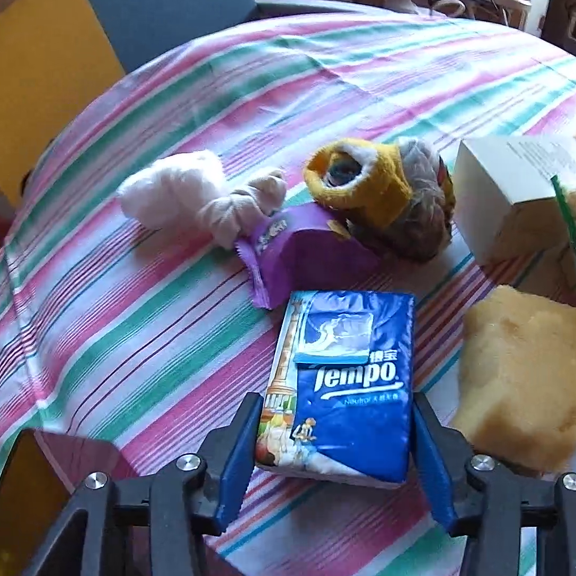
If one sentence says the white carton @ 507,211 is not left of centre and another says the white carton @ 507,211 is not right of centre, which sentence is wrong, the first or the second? The second
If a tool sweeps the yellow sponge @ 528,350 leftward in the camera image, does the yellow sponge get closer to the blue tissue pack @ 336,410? Yes
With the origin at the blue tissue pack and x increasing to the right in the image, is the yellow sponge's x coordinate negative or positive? Positive
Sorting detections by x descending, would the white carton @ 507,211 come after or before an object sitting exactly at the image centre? Before
